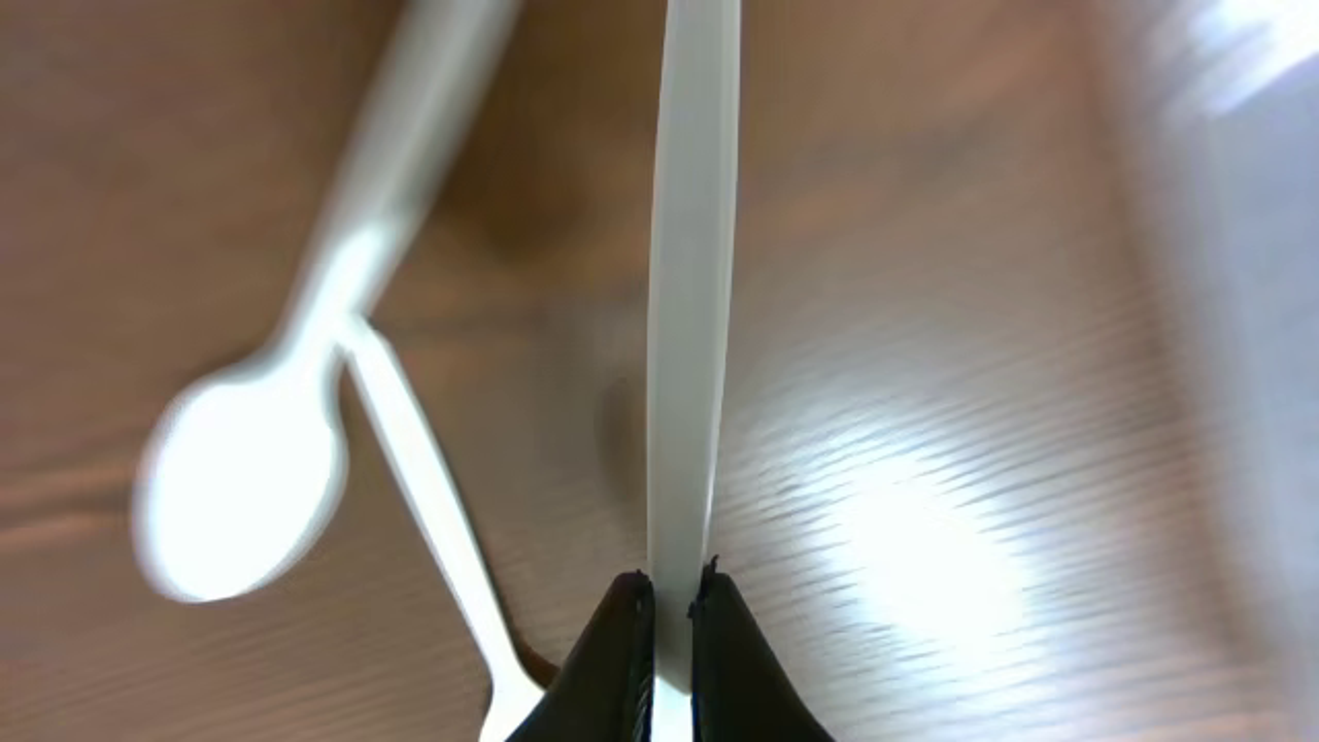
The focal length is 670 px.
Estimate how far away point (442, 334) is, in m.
0.16
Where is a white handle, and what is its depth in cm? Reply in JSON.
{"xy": [450, 34], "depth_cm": 13.8}
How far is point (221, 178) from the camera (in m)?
0.15
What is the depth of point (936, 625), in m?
0.18
